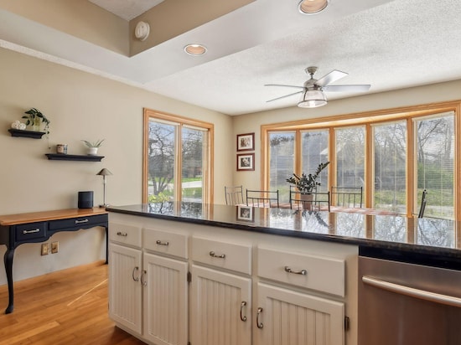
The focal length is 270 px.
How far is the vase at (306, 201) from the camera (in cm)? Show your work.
Edge pixels: (306, 193), (306, 210)
True size ≈ 20.7 cm
Size in the image = 210 − 193 = 17 px
Depth = focal length × true size ÷ size in the image = 270 × 20.7 ÷ 17 = 328.8 cm
